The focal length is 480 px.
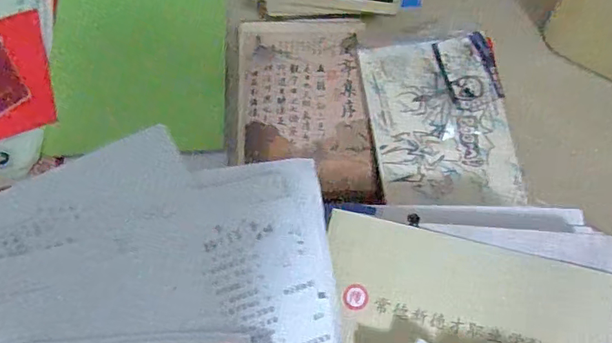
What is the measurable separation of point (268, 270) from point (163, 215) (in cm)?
6.8

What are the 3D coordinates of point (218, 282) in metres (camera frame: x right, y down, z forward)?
(-0.050, 0.063, 0.279)

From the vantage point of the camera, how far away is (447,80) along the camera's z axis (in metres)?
0.496

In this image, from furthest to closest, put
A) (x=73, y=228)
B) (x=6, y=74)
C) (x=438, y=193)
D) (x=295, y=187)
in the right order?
(x=6, y=74) > (x=438, y=193) > (x=295, y=187) > (x=73, y=228)

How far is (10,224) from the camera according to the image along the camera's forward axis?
247mm

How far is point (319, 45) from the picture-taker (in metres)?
0.518

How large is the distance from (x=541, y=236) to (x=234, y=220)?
0.646ft

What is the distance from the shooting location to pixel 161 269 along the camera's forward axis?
271 millimetres

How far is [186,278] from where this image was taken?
274mm

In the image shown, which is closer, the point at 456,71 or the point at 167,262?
the point at 167,262

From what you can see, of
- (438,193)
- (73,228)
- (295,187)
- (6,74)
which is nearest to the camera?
(73,228)

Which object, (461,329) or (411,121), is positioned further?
(411,121)

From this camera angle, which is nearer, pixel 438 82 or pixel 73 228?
pixel 73 228

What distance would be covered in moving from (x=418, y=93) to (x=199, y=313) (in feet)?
1.052

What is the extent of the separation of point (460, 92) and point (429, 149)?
72mm

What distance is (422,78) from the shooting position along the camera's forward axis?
1.620 feet

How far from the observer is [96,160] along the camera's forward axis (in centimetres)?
26.3

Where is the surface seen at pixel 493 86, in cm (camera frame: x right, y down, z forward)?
(19.0, -8.7, 49.0)

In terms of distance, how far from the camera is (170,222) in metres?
0.274

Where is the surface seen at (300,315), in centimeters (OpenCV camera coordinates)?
(-0.3, 8.4, 28.2)

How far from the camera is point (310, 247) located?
286mm

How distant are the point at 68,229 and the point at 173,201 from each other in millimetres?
56

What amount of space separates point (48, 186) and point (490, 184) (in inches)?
14.85
